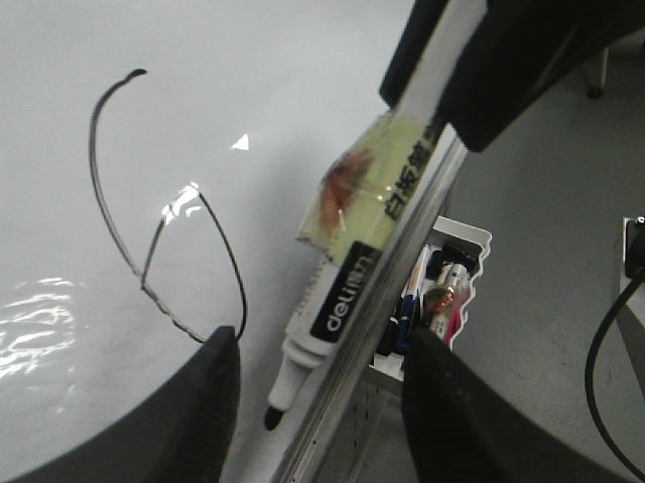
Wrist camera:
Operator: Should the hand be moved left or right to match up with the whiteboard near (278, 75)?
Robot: left
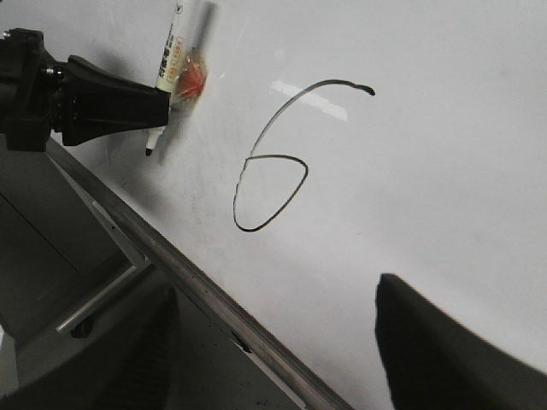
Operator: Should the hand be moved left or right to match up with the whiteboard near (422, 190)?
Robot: right
